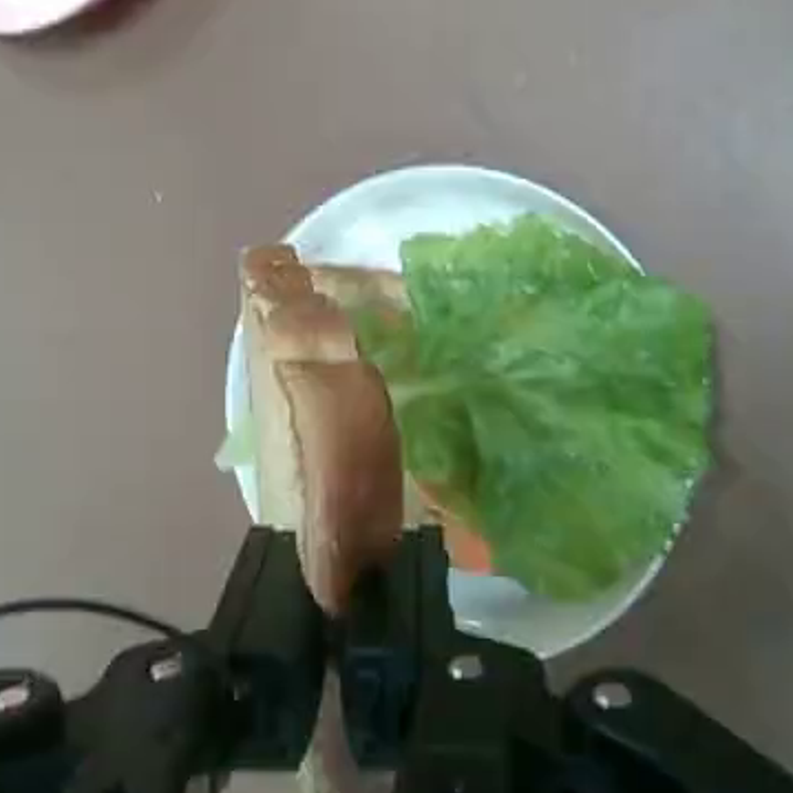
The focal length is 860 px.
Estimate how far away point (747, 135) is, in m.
0.287
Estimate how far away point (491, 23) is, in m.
0.325
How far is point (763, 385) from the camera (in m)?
0.286
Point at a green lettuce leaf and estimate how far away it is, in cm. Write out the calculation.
Pixel: (548, 369)
Edges: (403, 318), (689, 490)
Apparent size = √((689 - 403)² + (490 - 318)²) = 334 px
Real size ≈ 10.9 cm
Distance from the camera = focal length × real size / apparent size = 860 × 10.9 / 334 = 28.1 cm
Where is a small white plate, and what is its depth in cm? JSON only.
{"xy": [365, 221], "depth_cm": 33.5}
